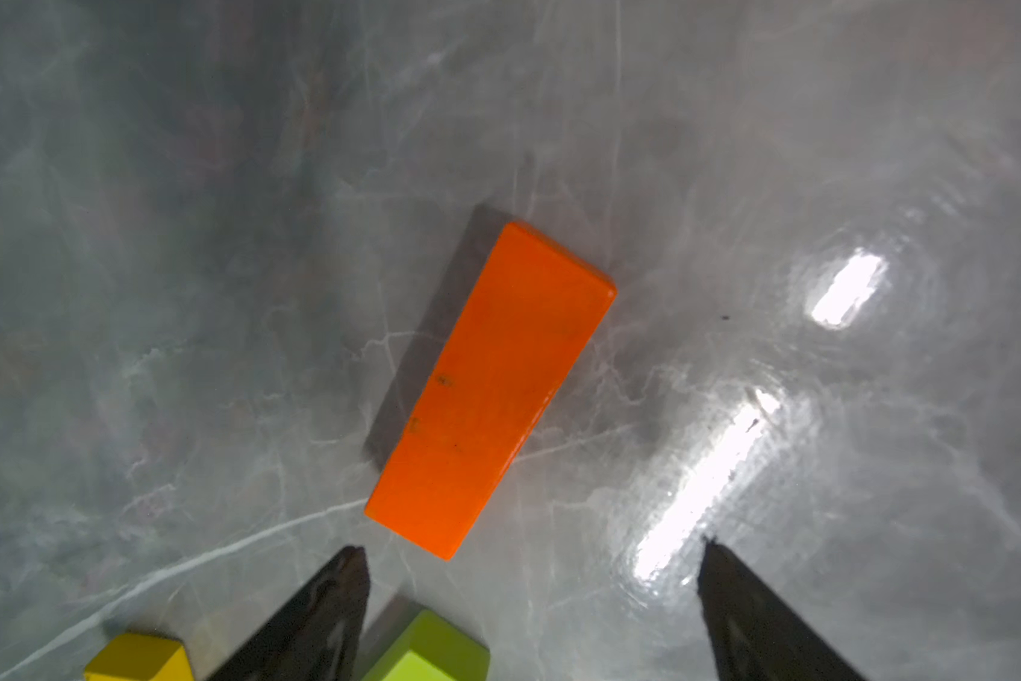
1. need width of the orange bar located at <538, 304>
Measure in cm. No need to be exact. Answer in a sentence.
The orange bar located at <538, 304> has a width of 3 cm.
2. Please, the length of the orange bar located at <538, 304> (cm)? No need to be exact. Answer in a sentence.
Judging from the image, the orange bar located at <538, 304> is about 9 cm long.
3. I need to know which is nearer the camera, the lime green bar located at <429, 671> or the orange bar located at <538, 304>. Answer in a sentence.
Of the lime green bar located at <429, 671> and the orange bar located at <538, 304>, the camera is closer to the orange bar.
